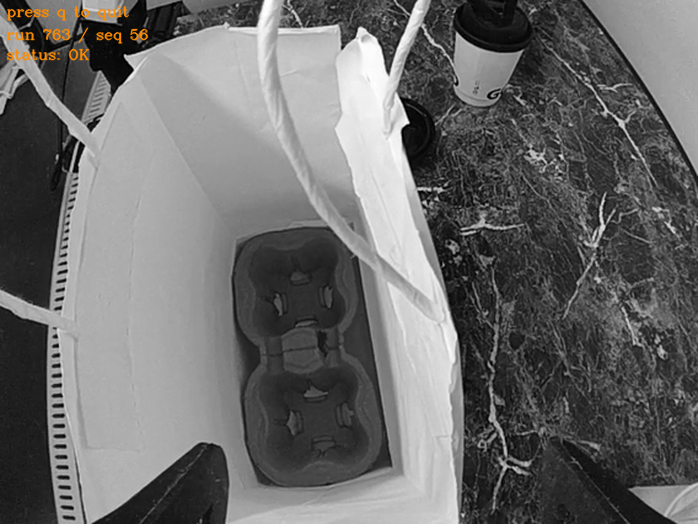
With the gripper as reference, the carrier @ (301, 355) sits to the left.
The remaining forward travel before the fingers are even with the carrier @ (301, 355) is 8 inches.
